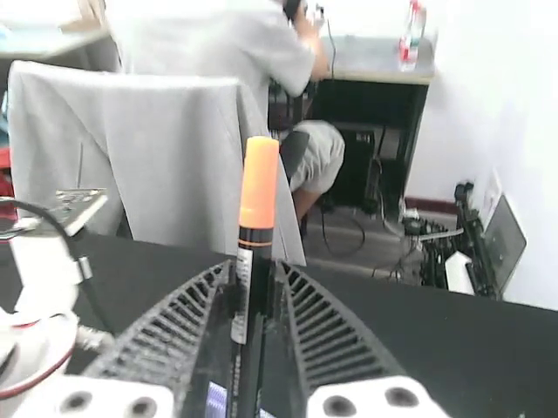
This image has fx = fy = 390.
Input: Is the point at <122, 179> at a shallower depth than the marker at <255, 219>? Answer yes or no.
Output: no
